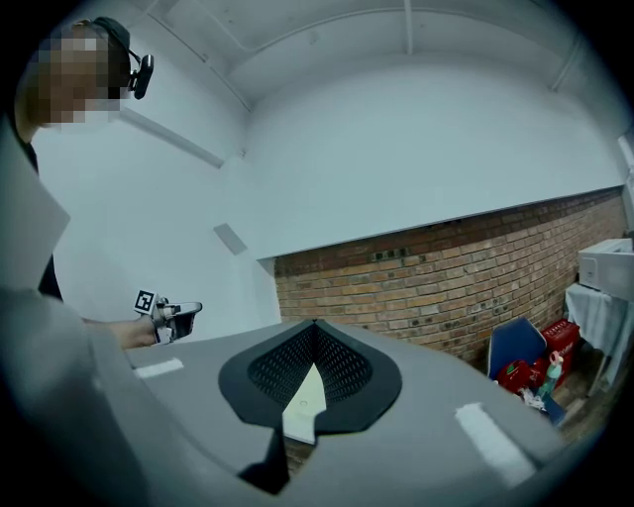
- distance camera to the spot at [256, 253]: 0.949 metres.
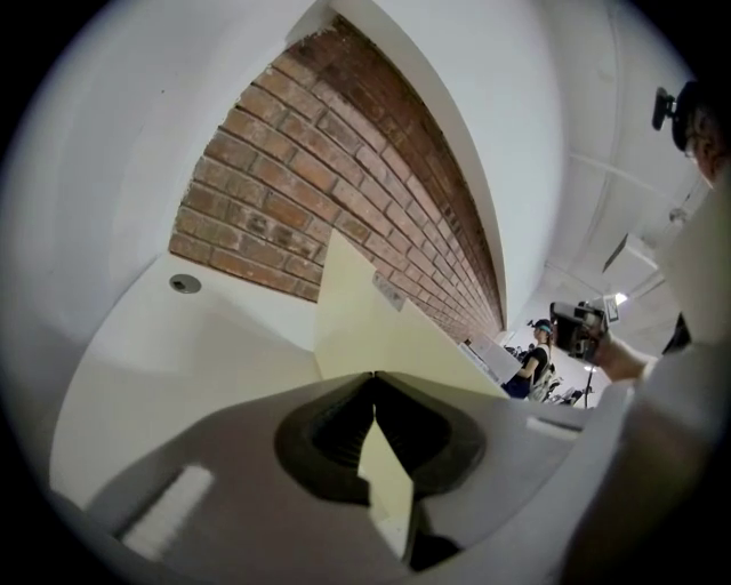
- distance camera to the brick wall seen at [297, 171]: 0.333 metres.
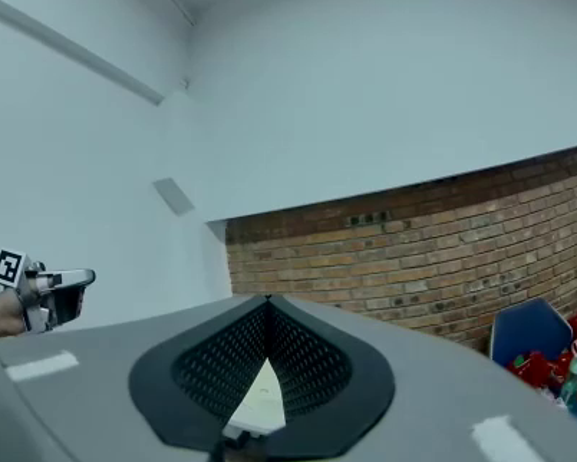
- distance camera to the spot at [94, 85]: 0.616 metres.
